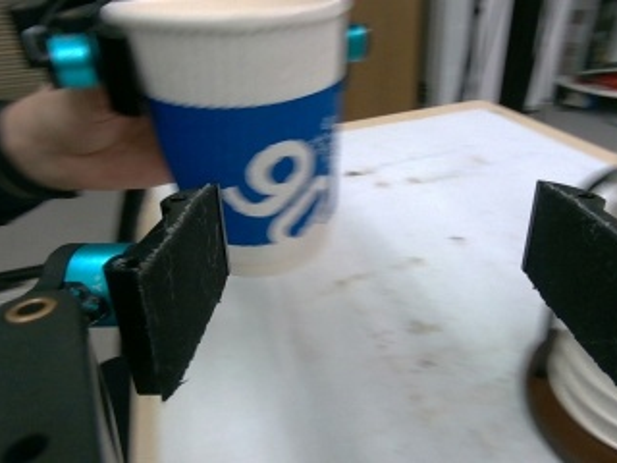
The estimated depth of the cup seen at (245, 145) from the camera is 13 cm.
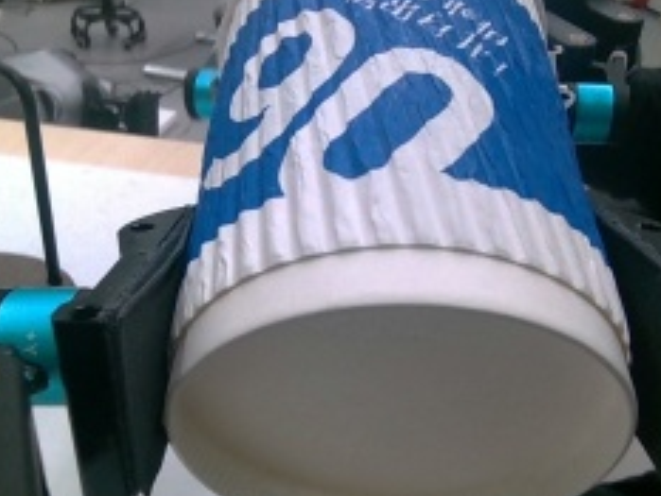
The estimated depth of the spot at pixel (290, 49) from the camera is 9 cm.
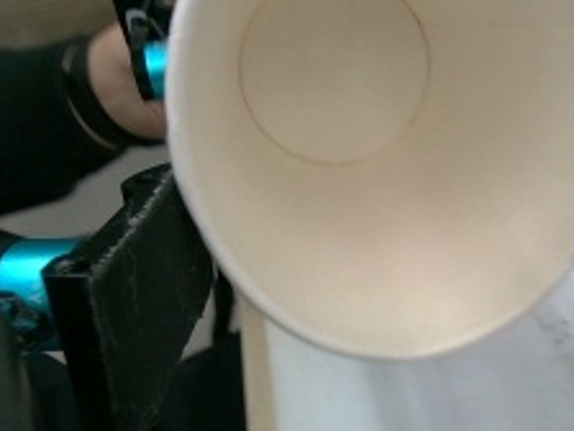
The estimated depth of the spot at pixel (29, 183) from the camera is 37 cm.
